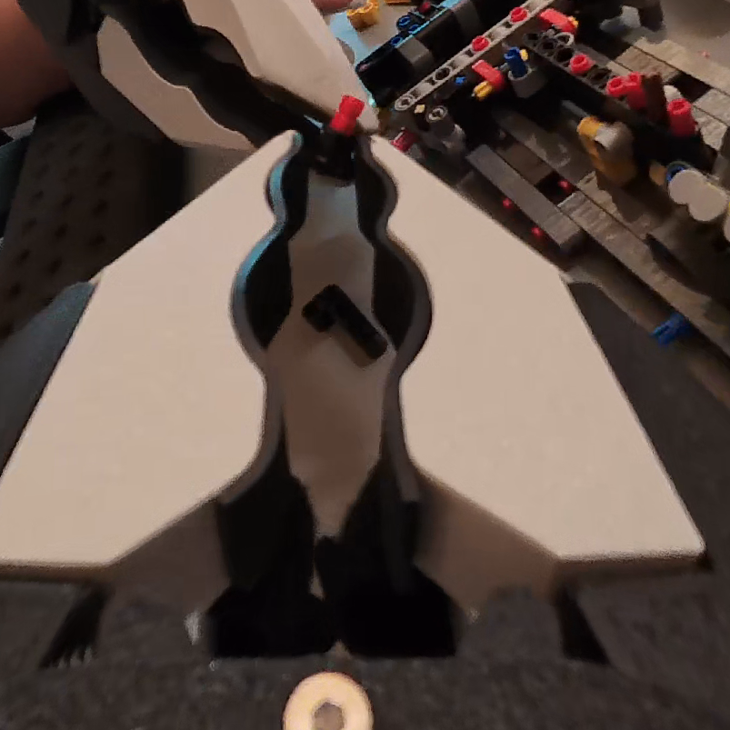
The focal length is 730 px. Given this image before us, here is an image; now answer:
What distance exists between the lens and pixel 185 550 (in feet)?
0.232

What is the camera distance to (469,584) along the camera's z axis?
0.253 ft

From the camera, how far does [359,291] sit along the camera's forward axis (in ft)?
0.798

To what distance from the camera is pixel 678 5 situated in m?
0.234

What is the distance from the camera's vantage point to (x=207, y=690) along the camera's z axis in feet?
0.186

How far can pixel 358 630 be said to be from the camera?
0.626 ft

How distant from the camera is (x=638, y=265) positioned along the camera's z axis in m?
0.188

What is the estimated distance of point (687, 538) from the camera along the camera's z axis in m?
0.071

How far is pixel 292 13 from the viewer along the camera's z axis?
0.144 metres
